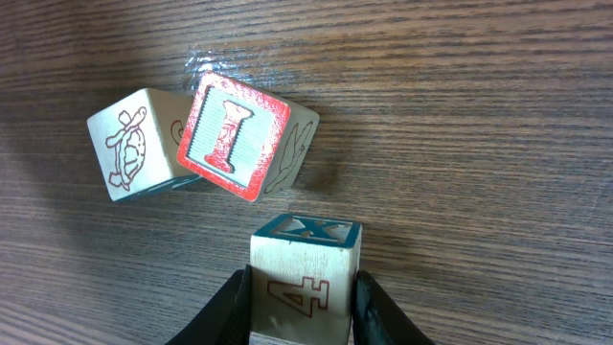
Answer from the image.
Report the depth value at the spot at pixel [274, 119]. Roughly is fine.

84 mm

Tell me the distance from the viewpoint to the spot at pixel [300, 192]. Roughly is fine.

116 mm

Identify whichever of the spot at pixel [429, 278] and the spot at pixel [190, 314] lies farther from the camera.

the spot at pixel [190, 314]

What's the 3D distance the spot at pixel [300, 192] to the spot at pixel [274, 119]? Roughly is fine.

39 mm

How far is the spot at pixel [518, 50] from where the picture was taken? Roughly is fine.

91 mm

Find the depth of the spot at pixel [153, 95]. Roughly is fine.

99 mm

